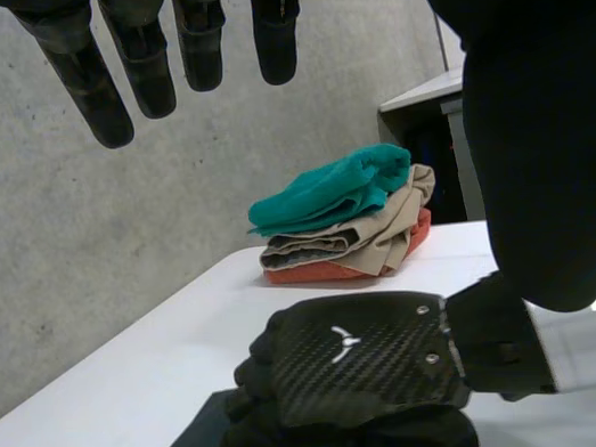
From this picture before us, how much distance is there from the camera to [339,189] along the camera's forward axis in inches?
22.67

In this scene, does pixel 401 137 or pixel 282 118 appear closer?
pixel 282 118

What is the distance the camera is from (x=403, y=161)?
62.5 cm

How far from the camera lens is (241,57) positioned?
109.5cm

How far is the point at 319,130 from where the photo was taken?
1.366m

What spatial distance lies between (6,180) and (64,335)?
0.805 ft

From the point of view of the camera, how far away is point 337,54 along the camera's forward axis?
4.981 ft

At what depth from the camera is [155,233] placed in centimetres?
83.2

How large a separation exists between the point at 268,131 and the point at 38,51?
0.572 m

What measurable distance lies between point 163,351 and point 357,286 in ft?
0.937

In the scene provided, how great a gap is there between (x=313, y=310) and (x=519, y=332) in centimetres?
10.4

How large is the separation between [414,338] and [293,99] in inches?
44.16

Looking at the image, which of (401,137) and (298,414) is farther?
(401,137)

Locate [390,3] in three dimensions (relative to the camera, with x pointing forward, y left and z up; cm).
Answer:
(197.6, -40.1, 95.6)

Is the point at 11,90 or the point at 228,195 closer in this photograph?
the point at 11,90

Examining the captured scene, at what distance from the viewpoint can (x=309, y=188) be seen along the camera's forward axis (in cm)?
60.4

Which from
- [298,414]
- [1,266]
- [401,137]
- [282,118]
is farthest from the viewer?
[401,137]

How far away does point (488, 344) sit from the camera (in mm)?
213

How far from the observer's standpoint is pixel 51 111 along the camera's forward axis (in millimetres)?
694

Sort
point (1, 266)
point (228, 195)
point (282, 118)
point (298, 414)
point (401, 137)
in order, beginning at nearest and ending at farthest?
1. point (298, 414)
2. point (1, 266)
3. point (228, 195)
4. point (282, 118)
5. point (401, 137)

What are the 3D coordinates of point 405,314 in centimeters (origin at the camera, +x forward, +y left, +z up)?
(23.6, -5.6, -4.8)

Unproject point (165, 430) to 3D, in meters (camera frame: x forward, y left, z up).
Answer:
(0.442, 0.134, -0.210)

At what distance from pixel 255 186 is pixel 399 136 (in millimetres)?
1015
